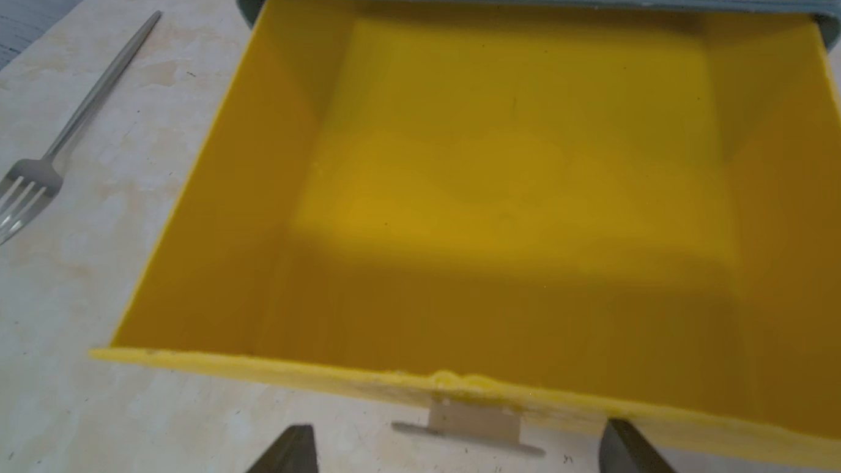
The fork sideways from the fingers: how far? Left 12.1 inches
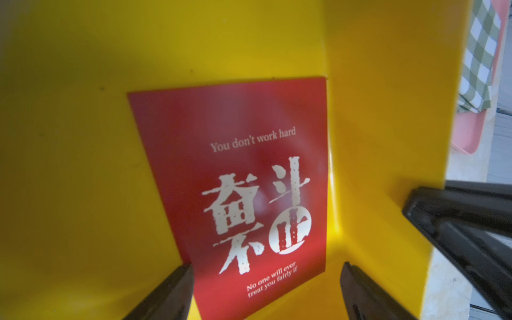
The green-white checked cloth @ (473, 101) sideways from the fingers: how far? Right 13.6 inches
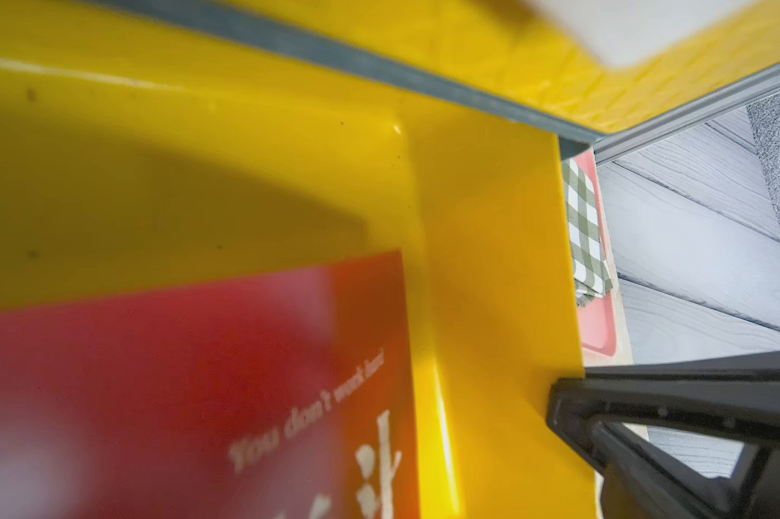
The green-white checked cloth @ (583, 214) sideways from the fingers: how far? Right 7.5 inches
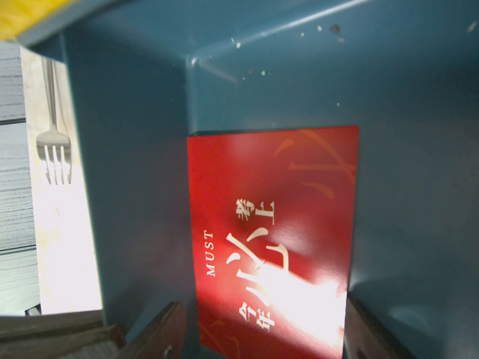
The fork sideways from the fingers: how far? Left 9.7 inches
